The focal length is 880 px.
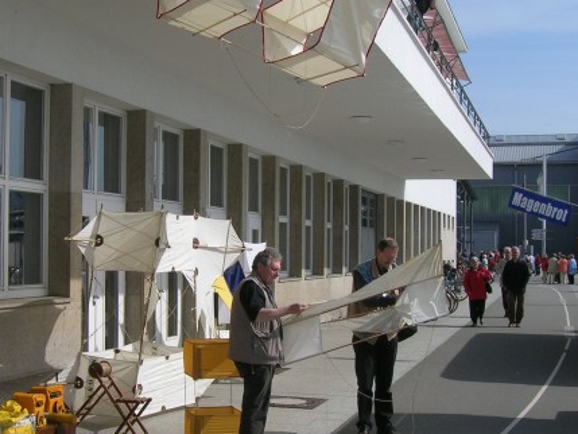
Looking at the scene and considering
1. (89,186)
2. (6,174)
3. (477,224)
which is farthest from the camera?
(477,224)

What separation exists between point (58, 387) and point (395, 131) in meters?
13.8

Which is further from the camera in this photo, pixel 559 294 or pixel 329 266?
pixel 559 294

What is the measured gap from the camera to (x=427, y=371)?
13328 millimetres

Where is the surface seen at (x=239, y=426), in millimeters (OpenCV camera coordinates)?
(-443, 1861, 7721)

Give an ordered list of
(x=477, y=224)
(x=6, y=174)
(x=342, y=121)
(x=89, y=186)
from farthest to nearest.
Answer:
(x=477, y=224), (x=342, y=121), (x=89, y=186), (x=6, y=174)

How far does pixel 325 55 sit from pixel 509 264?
13709 millimetres

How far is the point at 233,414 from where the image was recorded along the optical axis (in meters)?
7.82

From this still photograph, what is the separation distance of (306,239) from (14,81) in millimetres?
12566

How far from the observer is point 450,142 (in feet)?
74.3

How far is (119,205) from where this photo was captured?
13.1 m

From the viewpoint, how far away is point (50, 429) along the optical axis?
740 centimetres

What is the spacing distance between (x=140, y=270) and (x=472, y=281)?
532 inches

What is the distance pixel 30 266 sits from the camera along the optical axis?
36.3 feet

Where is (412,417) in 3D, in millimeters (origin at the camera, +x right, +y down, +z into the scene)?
(1339, 2163, 9449)

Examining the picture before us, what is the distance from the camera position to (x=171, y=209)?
14.9 meters

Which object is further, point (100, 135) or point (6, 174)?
point (100, 135)

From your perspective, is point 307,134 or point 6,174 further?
point 307,134

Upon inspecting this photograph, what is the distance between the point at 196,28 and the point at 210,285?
322cm

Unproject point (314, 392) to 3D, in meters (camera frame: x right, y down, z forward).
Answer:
(0.33, 2.27, 11.26)

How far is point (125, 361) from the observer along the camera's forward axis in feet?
29.7

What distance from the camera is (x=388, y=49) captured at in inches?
509

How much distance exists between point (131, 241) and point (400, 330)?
3.14m
